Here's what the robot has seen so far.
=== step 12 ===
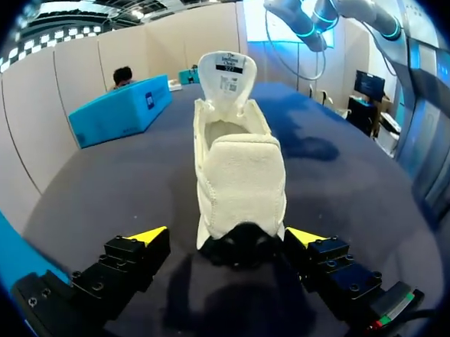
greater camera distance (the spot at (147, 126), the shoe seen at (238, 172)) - the spot at (147, 126)
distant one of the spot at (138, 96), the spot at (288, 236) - the spot at (138, 96)
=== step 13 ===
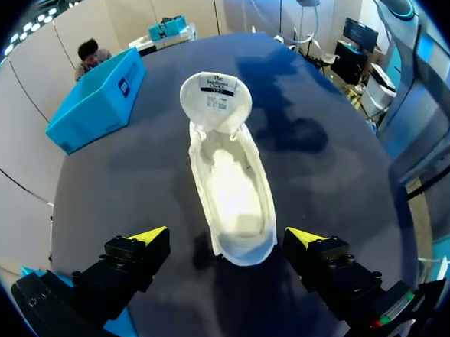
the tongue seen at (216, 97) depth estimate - 6.0 inches
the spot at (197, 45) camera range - 25.1 inches
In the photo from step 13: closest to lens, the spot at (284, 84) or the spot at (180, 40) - the spot at (284, 84)
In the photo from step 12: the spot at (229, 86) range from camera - 7.1 inches
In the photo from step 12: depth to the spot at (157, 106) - 21.0 inches
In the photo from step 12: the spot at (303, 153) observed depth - 10.8 inches
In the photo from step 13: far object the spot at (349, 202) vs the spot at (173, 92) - the spot at (173, 92)
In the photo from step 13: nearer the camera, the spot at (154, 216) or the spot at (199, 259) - the spot at (199, 259)
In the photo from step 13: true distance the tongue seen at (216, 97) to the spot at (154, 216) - 8.4 inches
